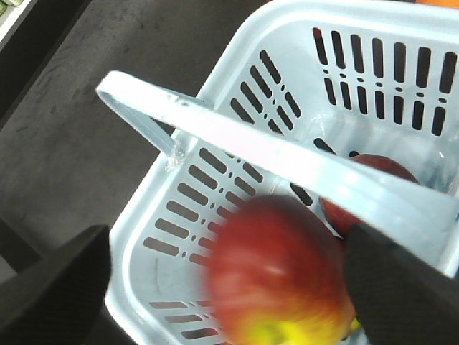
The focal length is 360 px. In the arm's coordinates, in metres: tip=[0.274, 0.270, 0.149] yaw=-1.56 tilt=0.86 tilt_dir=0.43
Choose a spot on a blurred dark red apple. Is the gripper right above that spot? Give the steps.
Blurred dark red apple: pixel (276, 277)
Spot straight below the gripper: (284, 273)
Offset right in the image ≈ -0.003 m
Offset up in the image ≈ -0.001 m
Image right, in the arm's axes = (cos(yaw), sin(yaw)) = (cos(-1.56), sin(-1.56)) = (0.011, -1.000)
Image up, in the arm's axes = (-sin(yaw), cos(yaw)) = (1.000, 0.011)
Move = offset right × image right + offset up × image up = -0.003 × (0.011, -1.000) + (-0.001) × (1.000, 0.011) = (-0.001, 0.003) m
Target = tip + move = (0.274, 0.270) + (-0.001, 0.003) = (0.273, 0.273) m
Distance to move = √((-0.001)² + 0.003²) = 0.003 m
Lined up (within 0.02 m)? 0.003 < 0.02, so yes
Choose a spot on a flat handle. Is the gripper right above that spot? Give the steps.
Flat handle: pixel (287, 166)
Spot straight below the gripper: (284, 273)
Offset right in the image ≈ 0.021 m
Offset up in the image ≈ 0.029 m
Image right, in the arm's axes = (cos(yaw), sin(yaw)) = (cos(-1.56), sin(-1.56)) = (0.011, -1.000)
Image up, in the arm's axes = (-sin(yaw), cos(yaw)) = (1.000, 0.011)
Move = offset right × image right + offset up × image up = 0.021 × (0.011, -1.000) + 0.029 × (1.000, 0.011) = (0.029, -0.021) m
Target = tip + move = (0.274, 0.270) + (0.029, -0.021) = (0.303, 0.249) m
Distance to move = √(0.029² + (-0.021)²) = 0.036 m
Lined up (within 0.02 m)? 0.036 ≥ 0.02, so no
